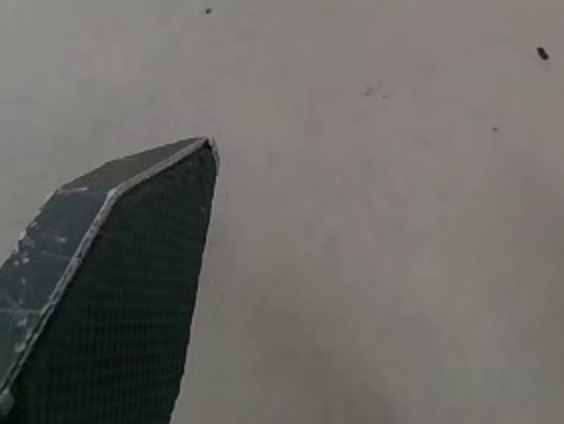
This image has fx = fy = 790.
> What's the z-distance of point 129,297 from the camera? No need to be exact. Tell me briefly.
Approximately 8 cm.
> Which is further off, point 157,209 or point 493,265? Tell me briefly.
Point 493,265, by depth.
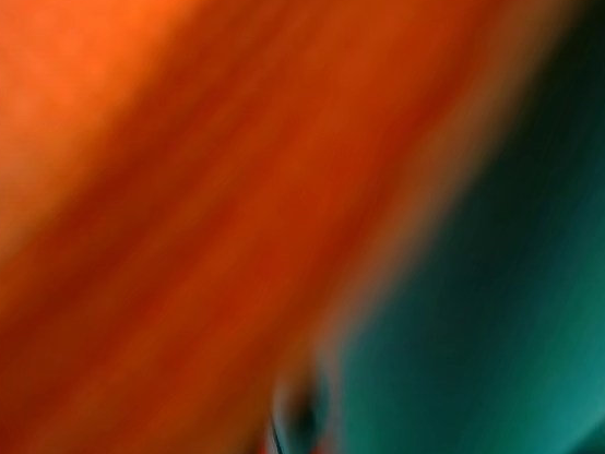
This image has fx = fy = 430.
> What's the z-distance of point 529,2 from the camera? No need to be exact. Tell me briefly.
Approximately 7 cm.
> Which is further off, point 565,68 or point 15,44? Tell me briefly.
Point 15,44, by depth.
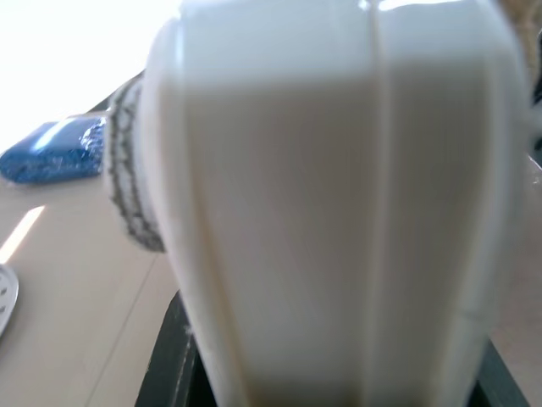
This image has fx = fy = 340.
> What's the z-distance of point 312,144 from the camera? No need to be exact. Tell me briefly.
Approximately 6 cm.
